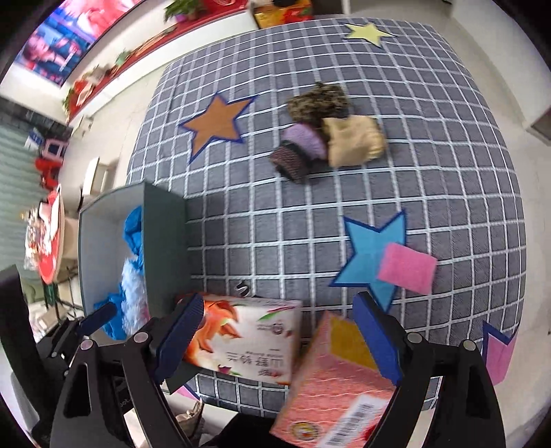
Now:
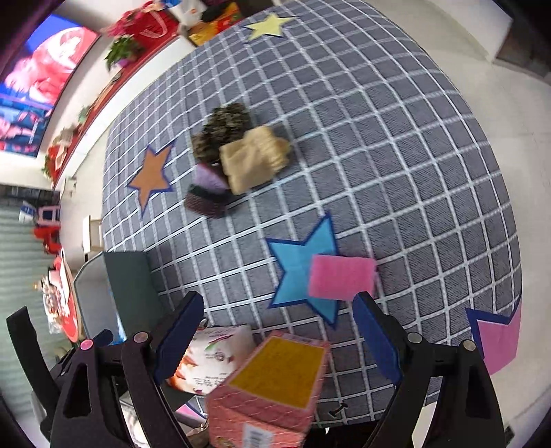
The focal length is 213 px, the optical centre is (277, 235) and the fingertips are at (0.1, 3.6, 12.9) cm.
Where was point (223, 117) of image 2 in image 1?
[330, 93]
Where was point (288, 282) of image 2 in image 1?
[356, 263]
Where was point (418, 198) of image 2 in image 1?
[469, 221]
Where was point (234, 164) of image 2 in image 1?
[342, 138]
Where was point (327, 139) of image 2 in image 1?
[412, 149]
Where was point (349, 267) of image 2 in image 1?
[418, 260]
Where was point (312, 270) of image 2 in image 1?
[387, 256]
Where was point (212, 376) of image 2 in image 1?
[256, 351]
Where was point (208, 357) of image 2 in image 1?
[260, 328]
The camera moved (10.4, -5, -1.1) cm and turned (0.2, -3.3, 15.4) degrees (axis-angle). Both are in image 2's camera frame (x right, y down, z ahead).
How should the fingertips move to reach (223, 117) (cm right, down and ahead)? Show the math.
Match in image 1: (330, 93)
Lens distortion: too large to triangulate
Depth ~ 25.0 cm
Right of the camera ~ -7.3 cm
Down from the camera ~ -16.0 cm
Offset = (right, down, depth) - fingertips = (-7.3, -16.0, 25.0) - (0.1, 3.6, 12.9) = (-7.4, -19.6, 12.1) cm
Is that point where the fingertips would close? no
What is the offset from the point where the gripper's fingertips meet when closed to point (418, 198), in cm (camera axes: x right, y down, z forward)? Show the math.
Match in image 1: (469, 221)
Lens distortion: too large to triangulate
Depth ~ 20.4 cm
Right of the camera ~ 16.2 cm
Down from the camera ~ -4.3 cm
Offset = (right, down, depth) - fingertips = (16.2, -4.3, 20.4) - (0.1, 3.6, 12.9) = (16.1, -7.9, 7.5) cm
Is that point where the fingertips would close? no
